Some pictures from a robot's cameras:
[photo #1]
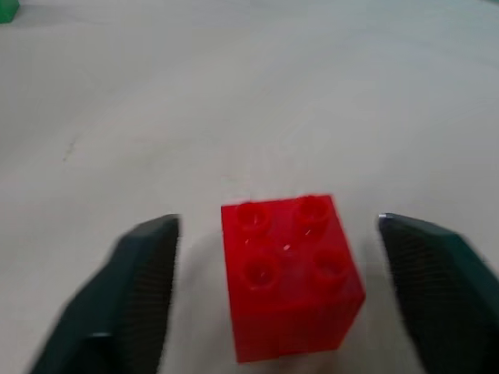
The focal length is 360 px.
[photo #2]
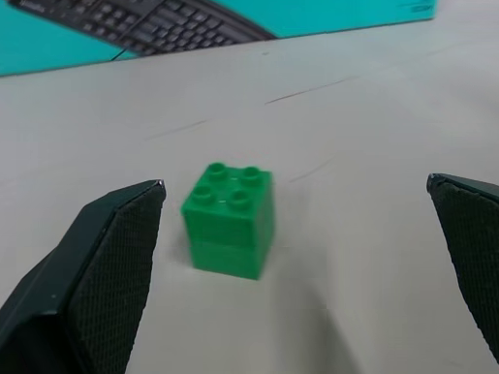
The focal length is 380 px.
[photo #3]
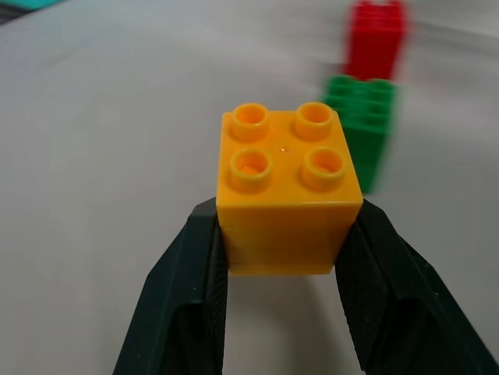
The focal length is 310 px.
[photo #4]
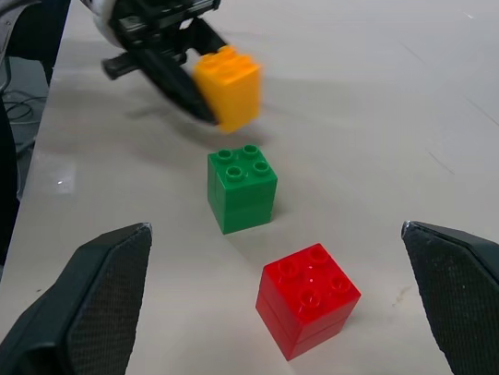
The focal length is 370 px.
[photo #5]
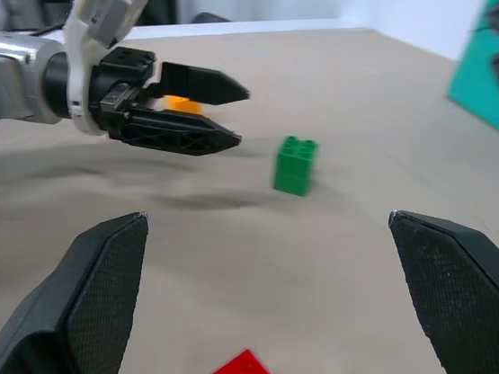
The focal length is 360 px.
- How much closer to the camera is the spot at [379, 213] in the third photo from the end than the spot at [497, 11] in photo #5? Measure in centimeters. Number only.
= 37.1
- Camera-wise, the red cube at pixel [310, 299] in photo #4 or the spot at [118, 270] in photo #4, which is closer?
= spot at [118, 270] in photo #4
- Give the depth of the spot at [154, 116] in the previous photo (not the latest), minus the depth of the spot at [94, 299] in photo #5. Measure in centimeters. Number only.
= 21.4
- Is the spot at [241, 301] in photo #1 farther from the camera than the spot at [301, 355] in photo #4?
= No
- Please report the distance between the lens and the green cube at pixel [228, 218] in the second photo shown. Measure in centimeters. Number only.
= 15.3
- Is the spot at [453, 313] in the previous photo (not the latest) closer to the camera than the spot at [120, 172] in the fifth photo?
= Yes
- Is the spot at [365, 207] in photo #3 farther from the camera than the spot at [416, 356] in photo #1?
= No
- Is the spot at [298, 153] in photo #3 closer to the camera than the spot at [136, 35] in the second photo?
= Yes
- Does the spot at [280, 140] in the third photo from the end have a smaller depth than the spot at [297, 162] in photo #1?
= Yes
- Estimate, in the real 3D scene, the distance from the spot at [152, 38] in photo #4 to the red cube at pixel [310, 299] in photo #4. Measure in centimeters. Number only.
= 18.5
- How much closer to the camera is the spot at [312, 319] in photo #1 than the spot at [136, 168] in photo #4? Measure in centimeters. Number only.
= 15.0
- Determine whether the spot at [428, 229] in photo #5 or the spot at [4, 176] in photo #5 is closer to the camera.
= spot at [428, 229] in photo #5
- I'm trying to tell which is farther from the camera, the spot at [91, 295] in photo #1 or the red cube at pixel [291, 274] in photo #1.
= red cube at pixel [291, 274] in photo #1
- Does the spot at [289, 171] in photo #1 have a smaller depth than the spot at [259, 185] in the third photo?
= No
